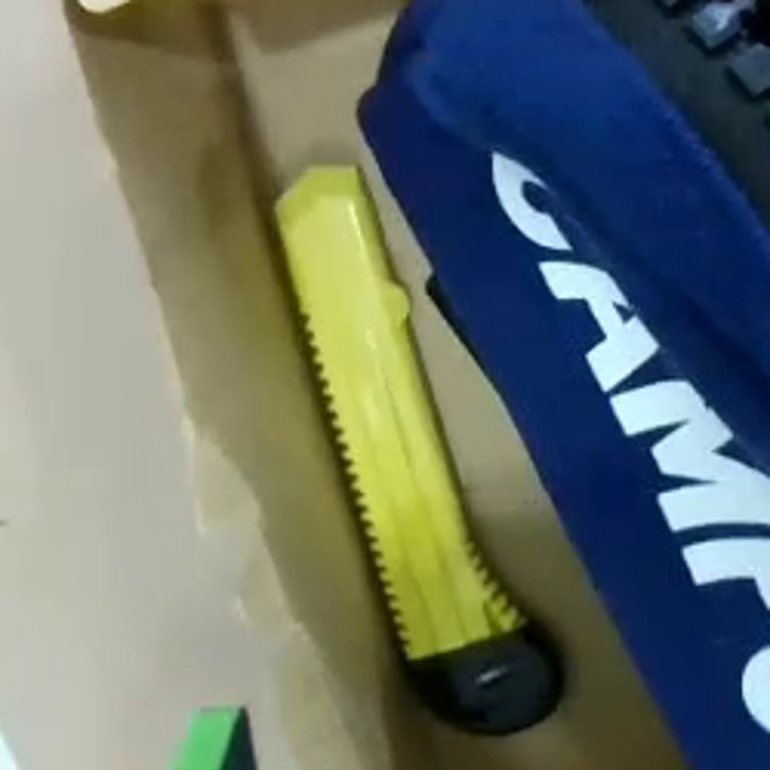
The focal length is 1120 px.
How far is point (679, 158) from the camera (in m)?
0.132
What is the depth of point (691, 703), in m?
0.193
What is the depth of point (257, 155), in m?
0.257
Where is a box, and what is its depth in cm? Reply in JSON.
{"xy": [204, 180], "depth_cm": 21.8}
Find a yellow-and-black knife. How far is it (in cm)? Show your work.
Position in the image: (398, 466)
Edges: (286, 191), (513, 731)
Size in the image = sqrt((513 - 286)^2 + (731 - 191)^2) = 586 px
Actual size ≈ 14.6 cm
Distance from the camera = focal length * actual size / size in the image = 1120 * 14.6 / 586 = 27.9 cm
